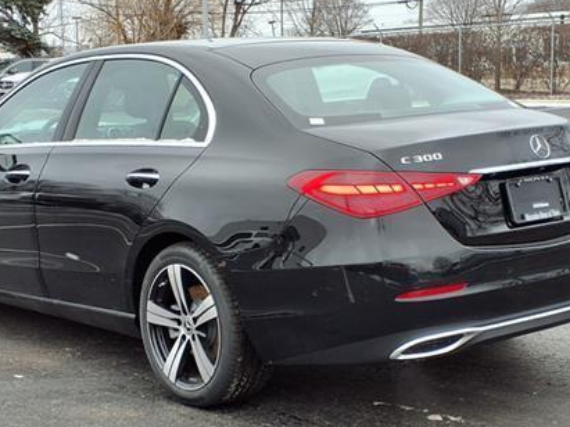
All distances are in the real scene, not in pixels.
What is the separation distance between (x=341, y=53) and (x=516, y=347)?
1744 millimetres

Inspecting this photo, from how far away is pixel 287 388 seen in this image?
4.42m

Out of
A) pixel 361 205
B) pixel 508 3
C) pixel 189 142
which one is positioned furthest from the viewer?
pixel 508 3

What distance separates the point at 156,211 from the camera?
4163 mm

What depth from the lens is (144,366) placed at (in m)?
4.85

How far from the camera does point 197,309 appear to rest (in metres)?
4.09

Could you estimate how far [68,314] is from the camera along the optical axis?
15.9 ft

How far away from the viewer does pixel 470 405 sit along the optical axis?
4.08 m

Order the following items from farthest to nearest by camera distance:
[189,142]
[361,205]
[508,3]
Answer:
1. [508,3]
2. [189,142]
3. [361,205]

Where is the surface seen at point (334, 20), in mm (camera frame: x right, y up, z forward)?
(2430, 9431, 47132)

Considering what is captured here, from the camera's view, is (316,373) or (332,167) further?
(316,373)

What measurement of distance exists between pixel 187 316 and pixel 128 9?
42568 millimetres

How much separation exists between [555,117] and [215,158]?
1.46 m

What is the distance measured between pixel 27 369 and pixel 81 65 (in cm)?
161

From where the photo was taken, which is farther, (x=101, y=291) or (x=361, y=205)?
(x=101, y=291)

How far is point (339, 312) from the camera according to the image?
3.60 m

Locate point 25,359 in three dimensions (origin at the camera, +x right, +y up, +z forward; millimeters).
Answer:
(-1375, -775, 5018)

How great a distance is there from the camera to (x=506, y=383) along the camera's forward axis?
437cm

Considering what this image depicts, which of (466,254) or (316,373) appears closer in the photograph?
(466,254)

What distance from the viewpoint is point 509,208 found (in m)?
3.67

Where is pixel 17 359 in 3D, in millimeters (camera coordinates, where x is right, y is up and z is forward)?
(-1420, -776, 5021)

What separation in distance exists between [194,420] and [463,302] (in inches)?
50.2

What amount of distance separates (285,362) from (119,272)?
3.36 ft
